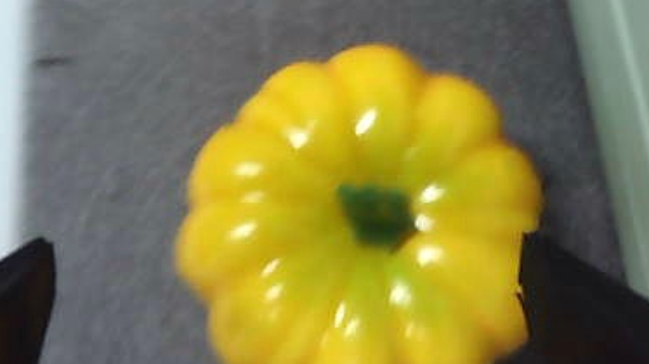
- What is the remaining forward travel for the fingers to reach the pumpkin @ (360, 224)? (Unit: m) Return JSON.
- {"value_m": 0.03}
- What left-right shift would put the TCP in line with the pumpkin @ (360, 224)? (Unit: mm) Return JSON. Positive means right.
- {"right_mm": 14}
